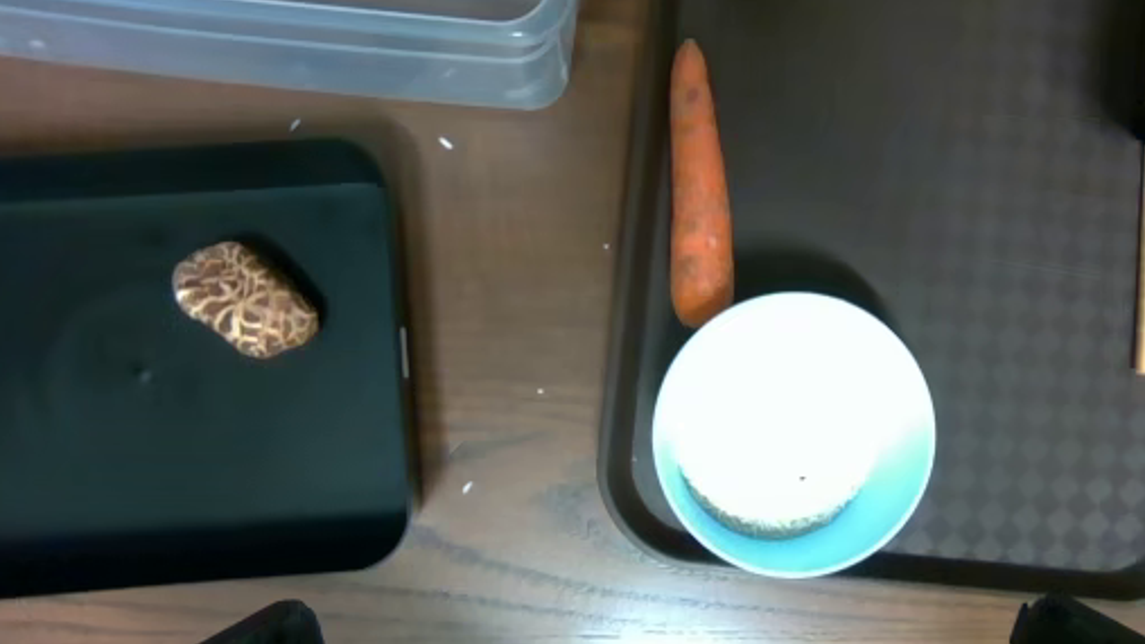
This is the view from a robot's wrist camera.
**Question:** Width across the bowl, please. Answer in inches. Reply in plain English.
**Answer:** The estimated width of the bowl is 4.7 in.

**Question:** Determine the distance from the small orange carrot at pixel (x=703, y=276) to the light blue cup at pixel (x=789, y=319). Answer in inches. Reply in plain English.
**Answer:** The 3D distance between the small orange carrot at pixel (x=703, y=276) and the light blue cup at pixel (x=789, y=319) comes to 1.7 in.

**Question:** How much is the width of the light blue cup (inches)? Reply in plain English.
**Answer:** The light blue cup is approximately 4.7 in in width.

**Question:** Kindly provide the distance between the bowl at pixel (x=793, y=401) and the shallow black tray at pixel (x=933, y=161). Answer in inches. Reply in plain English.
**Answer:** The distance of the bowl at pixel (x=793, y=401) from the shallow black tray at pixel (x=933, y=161) is about 5.5 in.

